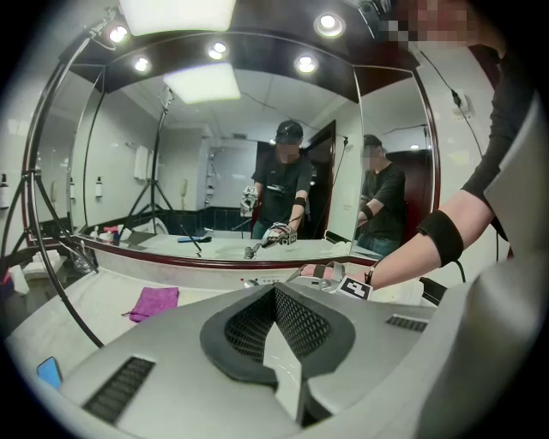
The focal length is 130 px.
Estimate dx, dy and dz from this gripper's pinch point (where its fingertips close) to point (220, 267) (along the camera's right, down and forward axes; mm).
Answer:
(-189, 120, 310)

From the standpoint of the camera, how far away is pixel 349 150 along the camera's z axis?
0.885 meters

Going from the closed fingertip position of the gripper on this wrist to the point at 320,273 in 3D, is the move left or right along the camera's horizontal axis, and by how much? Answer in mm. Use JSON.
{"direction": "right", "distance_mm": 99}

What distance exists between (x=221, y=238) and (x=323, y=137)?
1.477 meters

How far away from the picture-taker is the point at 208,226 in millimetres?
2437

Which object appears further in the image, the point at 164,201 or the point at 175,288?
the point at 164,201

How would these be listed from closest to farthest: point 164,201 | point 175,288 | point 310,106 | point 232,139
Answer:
point 175,288 → point 310,106 → point 164,201 → point 232,139

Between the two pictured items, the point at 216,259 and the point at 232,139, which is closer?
the point at 216,259

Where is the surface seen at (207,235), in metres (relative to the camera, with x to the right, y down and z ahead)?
(-1.197, 0.330, 2.250)

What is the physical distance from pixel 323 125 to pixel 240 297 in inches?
65.76

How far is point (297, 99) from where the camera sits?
1017 millimetres

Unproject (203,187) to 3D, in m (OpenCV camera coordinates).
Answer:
(-1.124, -0.503, 1.973)

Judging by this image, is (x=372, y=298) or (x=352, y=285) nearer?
(x=352, y=285)

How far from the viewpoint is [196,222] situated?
70.66 inches

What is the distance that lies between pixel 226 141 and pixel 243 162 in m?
0.499

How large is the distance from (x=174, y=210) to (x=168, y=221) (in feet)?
0.668

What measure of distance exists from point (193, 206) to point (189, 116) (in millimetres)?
1255

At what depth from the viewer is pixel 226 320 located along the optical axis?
0.056 metres

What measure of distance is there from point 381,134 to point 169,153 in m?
2.382

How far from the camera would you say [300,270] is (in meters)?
0.283

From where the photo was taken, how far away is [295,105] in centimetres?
111.8

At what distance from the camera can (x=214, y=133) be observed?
1.784m

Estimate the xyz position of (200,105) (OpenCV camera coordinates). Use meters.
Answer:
(-0.833, -1.310, 1.113)

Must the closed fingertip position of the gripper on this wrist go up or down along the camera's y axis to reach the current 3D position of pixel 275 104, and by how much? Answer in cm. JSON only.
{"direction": "up", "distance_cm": 128.8}

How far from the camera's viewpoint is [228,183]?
2.370 meters

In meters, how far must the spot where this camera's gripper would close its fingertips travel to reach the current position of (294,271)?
0.412

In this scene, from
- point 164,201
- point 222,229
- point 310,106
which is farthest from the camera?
point 222,229
